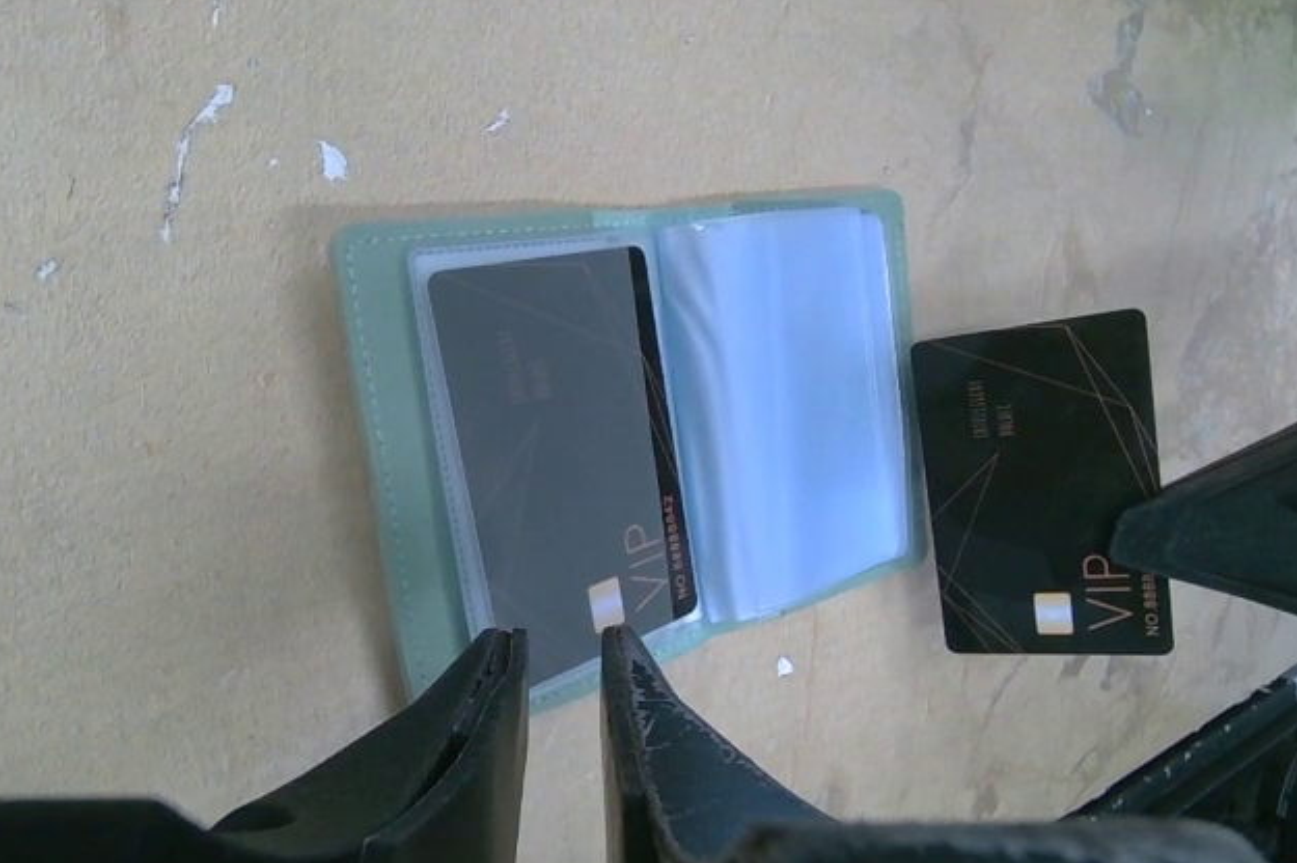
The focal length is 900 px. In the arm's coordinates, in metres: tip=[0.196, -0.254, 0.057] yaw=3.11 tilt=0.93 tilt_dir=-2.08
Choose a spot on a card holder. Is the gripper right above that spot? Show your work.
Card holder: at (768, 272)
Spot straight below the gripper: (453, 608)
Error right in the image ≈ 0.072 m
Error up in the image ≈ 0.075 m
Image right, in the arm's axes = (cos(yaw), sin(yaw)) = (cos(3.11), sin(3.11)) = (-1.000, 0.032)
Image up, in the arm's axes = (-sin(yaw), cos(yaw)) = (-0.032, -1.000)
Move = error right × image right + error up × image up = 0.072 × (-1.000, 0.032) + 0.075 × (-0.032, -1.000) = (-0.074, -0.073) m
Goal = tip + move = (0.196, -0.254) + (-0.074, -0.073) = (0.122, -0.327) m
Distance to move = √((-0.074)² + (-0.073)²) = 0.104 m
Lined up (within 0.02 m)? 0.104 ≥ 0.02, so no
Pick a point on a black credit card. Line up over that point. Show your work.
Black credit card: at (1038, 432)
Spot straight below the gripper: (453, 608)
Error right in the image ≈ 0.136 m
Error up in the image ≈ 0.038 m
Image right, in the arm's axes = (cos(yaw), sin(yaw)) = (cos(3.11), sin(3.11)) = (-1.000, 0.032)
Image up, in the arm's axes = (-sin(yaw), cos(yaw)) = (-0.032, -1.000)
Move = error right × image right + error up × image up = 0.136 × (-1.000, 0.032) + 0.038 × (-0.032, -1.000) = (-0.137, -0.034) m
Goal = tip + move = (0.196, -0.254) + (-0.137, -0.034) = (0.059, -0.288) m
Distance to move = √((-0.137)² + (-0.034)²) = 0.141 m
Lined up before moving (within 0.02 m)? 0.141 ≥ 0.02, so no
